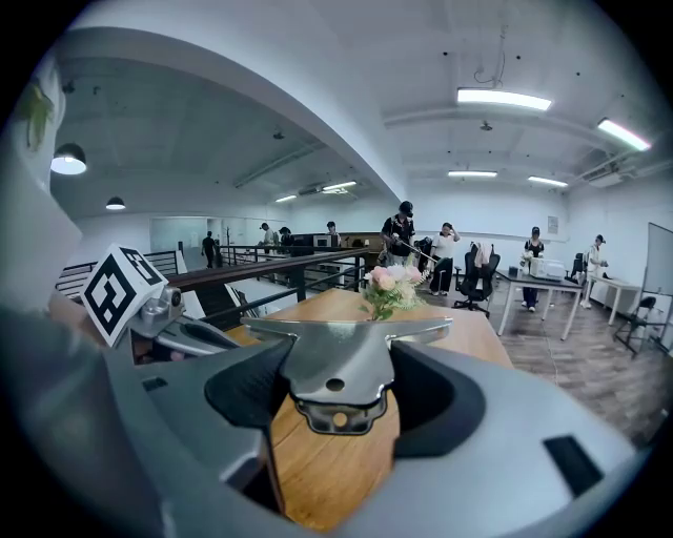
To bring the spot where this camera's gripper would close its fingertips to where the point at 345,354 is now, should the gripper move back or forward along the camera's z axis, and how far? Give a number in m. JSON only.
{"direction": "back", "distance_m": 0.025}

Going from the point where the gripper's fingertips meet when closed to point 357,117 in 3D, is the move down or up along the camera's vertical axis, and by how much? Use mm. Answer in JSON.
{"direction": "up", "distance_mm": 1965}

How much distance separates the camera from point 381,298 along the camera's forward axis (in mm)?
383

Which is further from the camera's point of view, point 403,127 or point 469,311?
point 403,127

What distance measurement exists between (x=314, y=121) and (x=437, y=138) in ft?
10.336

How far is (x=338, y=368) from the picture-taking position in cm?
7.3

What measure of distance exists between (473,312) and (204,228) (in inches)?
260.37

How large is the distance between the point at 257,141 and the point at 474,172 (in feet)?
16.407

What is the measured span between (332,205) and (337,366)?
5.987m

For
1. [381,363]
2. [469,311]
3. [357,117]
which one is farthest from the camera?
[357,117]

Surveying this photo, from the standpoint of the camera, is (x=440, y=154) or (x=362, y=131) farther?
(x=440, y=154)

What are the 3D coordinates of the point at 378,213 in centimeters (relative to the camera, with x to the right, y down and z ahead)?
(126.7, -173.2, 526.6)

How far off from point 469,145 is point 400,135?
1.662 meters

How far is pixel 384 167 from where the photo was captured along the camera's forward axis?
8.395ft

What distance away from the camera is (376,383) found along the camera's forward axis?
6.5 cm

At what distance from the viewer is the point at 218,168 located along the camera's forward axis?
3473 millimetres

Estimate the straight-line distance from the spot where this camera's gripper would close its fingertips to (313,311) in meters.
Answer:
0.709

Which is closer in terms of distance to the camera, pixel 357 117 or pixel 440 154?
pixel 357 117

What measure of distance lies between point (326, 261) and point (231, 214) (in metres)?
5.423

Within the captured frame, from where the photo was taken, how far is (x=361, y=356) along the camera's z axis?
80mm

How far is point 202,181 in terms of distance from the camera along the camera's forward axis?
3.712m

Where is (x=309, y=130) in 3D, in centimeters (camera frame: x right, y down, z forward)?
(-29.8, -125.2, 121.6)

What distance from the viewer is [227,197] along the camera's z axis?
15.182ft

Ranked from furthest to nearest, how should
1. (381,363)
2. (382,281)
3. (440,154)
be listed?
(440,154)
(382,281)
(381,363)

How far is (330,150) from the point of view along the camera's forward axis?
338.1 centimetres

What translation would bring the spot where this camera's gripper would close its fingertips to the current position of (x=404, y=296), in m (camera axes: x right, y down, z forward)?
(0.164, 0.029, 0.269)

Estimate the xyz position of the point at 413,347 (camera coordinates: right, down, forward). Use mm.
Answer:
(38, 44, 73)
